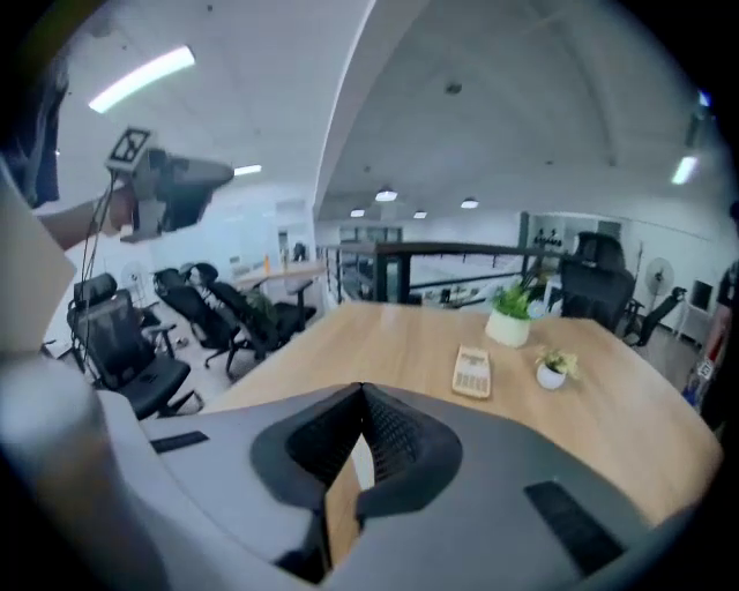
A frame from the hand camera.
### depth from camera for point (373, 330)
Approx. 0.537m

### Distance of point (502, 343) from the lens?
Approx. 0.413m

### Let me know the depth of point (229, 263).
Approx. 3.409m

